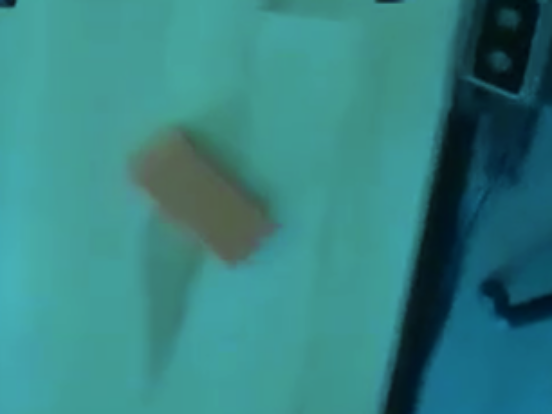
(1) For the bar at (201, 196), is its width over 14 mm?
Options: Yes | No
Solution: Yes
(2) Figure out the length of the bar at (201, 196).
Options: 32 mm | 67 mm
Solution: 67 mm
